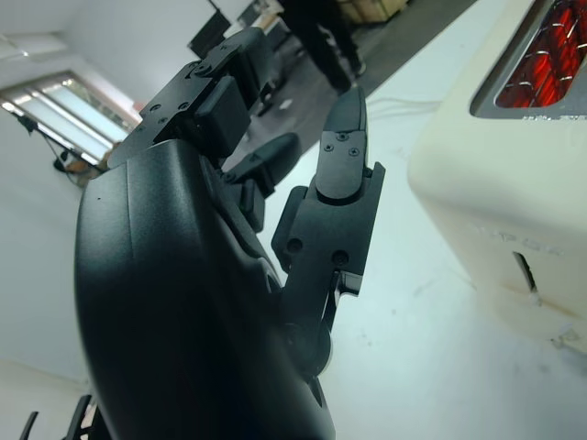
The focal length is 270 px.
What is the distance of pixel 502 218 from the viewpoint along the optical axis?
11.2cm

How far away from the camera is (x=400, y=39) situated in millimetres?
2326

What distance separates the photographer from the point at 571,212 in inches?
3.71

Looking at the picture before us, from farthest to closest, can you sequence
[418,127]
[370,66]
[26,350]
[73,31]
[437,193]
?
[73,31] > [370,66] > [26,350] > [418,127] > [437,193]

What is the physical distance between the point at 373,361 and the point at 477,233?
0.183 m

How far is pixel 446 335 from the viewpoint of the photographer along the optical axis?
233mm

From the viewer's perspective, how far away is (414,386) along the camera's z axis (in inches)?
8.98

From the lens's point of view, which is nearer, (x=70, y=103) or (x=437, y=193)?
(x=437, y=193)

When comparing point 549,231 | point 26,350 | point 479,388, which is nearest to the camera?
point 549,231

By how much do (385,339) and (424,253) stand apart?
3.78 inches

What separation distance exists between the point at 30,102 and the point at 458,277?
4.532 meters

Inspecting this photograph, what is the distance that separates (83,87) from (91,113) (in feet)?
1.582

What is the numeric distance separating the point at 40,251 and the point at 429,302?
9.752 feet

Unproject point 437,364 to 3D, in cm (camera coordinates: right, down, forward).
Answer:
(12.6, 12.7, 22.6)

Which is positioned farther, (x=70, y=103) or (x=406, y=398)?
(x=70, y=103)

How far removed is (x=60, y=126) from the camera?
329.7 cm

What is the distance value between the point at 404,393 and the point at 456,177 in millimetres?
198

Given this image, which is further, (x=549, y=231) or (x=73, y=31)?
(x=73, y=31)

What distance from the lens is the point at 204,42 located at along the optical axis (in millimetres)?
3186

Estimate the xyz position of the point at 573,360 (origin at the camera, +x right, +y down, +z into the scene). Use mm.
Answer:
(194, 100, 175)

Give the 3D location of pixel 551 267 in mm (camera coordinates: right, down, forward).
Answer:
(113, 23, 113)

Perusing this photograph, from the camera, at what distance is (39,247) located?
7.410ft

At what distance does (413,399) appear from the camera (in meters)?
0.223
